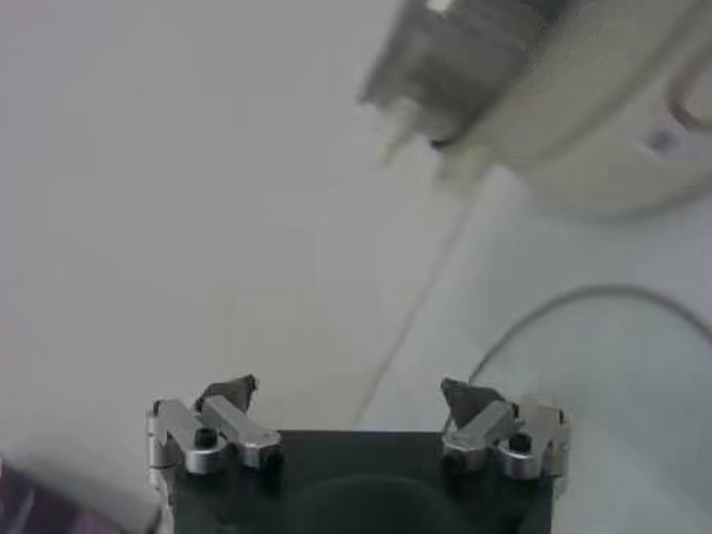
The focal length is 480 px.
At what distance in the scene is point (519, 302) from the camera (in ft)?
1.49

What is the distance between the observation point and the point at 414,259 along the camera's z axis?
2.231 ft

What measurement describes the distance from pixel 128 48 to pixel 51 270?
31.7 centimetres

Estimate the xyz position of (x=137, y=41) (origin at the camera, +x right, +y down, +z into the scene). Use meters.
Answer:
(-0.285, -0.292, 0.602)

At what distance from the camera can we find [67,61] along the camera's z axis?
0.60 m

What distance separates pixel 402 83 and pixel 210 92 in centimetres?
40.5

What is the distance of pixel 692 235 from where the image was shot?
0.30 metres

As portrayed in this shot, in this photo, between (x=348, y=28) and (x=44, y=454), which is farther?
(x=44, y=454)

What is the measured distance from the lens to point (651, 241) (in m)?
0.34

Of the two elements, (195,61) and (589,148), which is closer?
(589,148)

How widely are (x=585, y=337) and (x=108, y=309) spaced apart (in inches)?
23.46

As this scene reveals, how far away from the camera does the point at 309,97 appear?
0.63m

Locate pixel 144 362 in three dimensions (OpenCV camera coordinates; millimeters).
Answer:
(-305, 136, 668)

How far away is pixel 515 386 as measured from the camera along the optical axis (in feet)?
1.32

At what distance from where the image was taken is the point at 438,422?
495mm

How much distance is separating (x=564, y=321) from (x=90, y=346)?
61.2 cm

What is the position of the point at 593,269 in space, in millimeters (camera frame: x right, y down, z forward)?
(184, 2, 378)

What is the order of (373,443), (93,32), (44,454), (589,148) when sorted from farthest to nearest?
(44,454)
(93,32)
(589,148)
(373,443)

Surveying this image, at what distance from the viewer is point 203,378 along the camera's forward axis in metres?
0.68

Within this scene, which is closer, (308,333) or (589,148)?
(589,148)

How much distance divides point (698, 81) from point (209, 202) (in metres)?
0.54

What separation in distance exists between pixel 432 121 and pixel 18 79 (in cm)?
57.8

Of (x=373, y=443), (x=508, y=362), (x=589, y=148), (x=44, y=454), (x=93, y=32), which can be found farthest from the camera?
(x=44, y=454)
